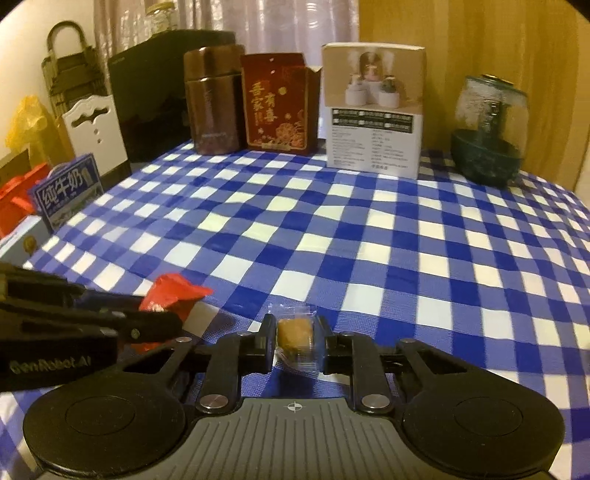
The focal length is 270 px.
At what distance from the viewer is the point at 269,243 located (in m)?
0.257

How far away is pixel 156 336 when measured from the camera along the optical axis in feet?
0.430

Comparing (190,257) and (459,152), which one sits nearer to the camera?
(190,257)

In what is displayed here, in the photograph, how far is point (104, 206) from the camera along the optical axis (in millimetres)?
333

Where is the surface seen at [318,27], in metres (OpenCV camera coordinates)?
(0.112, -1.057, 0.955)

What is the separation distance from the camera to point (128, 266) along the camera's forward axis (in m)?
0.234

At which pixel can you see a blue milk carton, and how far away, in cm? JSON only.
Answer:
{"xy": [68, 188], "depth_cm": 58.2}

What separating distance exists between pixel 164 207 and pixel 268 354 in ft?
0.949

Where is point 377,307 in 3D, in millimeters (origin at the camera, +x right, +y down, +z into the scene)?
(61, 37, 192)

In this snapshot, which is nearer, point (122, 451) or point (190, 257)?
point (122, 451)

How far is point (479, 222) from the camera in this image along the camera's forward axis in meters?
0.268

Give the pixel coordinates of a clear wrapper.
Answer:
[294, 331]

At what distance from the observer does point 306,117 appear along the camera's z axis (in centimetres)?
38.8

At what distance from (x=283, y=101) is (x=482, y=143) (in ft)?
1.016

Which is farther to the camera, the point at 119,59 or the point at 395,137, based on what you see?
the point at 119,59

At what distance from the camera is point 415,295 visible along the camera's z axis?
19.6 centimetres

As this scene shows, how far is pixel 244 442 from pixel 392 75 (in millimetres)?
372

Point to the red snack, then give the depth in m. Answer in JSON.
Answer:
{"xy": [173, 294], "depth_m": 0.161}

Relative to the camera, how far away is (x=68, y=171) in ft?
1.859

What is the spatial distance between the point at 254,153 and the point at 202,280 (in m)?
0.299
